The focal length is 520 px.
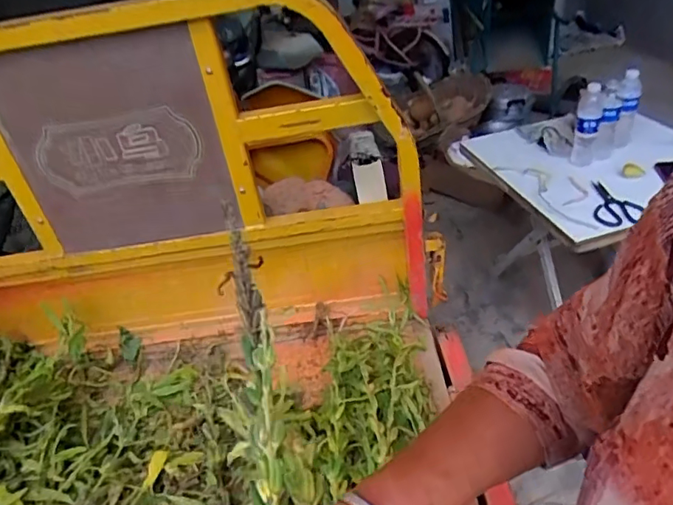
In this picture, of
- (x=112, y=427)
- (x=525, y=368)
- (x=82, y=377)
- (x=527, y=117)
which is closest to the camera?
(x=525, y=368)

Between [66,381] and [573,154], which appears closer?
[66,381]

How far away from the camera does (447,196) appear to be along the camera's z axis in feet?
7.372

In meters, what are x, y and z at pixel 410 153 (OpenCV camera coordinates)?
(0.119, -0.158, 0.835)

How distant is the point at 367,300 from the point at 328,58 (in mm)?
2083

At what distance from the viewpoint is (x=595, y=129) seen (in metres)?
1.392

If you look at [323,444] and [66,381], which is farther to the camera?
[66,381]

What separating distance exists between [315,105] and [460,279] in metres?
1.365

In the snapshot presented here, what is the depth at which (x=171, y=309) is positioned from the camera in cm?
105.3

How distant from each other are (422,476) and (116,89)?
0.765 m

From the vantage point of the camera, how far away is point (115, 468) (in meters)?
0.788

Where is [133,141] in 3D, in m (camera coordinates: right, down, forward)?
(-0.318, -0.175, 0.821)

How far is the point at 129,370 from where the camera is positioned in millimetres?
1021

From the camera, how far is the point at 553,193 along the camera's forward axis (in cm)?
136.6

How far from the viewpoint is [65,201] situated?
2.838 ft

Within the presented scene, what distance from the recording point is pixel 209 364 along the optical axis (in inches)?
39.89

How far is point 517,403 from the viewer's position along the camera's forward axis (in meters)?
0.368

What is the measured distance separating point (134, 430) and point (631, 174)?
4.300 feet

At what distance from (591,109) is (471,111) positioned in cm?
128.1

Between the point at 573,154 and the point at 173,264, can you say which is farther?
the point at 573,154

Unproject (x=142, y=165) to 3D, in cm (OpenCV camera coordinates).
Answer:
(-31.6, -14.1, 84.8)

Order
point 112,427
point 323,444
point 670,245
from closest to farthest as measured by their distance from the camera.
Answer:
point 670,245, point 323,444, point 112,427

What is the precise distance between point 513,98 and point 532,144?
1308 millimetres
